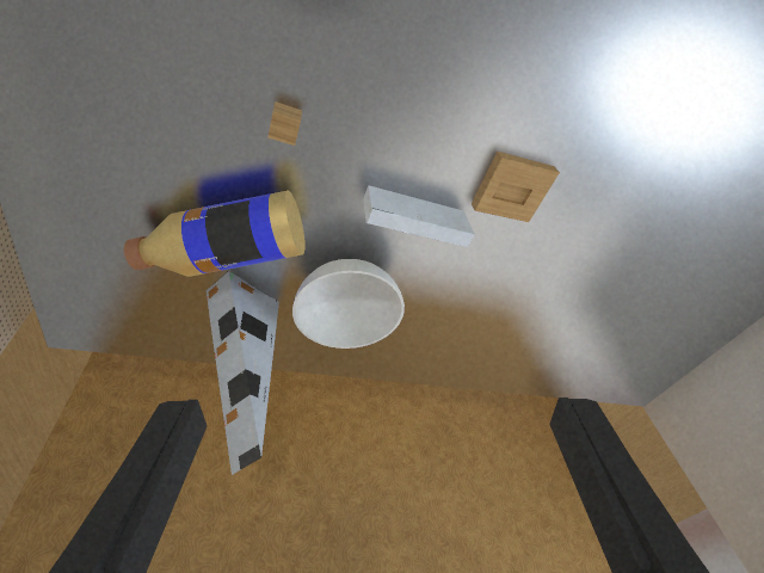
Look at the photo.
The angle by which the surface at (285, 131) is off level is 0 deg.
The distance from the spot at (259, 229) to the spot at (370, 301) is 18.1 centimetres.
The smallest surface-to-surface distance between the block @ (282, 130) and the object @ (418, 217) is 8.1 centimetres.
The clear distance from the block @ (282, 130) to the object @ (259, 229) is 4.4 centimetres.
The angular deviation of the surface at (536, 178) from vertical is 90 deg.
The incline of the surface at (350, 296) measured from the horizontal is 4 deg.
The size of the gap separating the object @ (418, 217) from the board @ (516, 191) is 1.0 centimetres.
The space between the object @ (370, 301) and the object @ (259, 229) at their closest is 2.7 centimetres.
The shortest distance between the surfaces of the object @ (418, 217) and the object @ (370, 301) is 5.0 centimetres.
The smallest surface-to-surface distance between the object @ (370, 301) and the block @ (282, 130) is 12.3 centimetres.
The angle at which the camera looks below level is 47 deg.
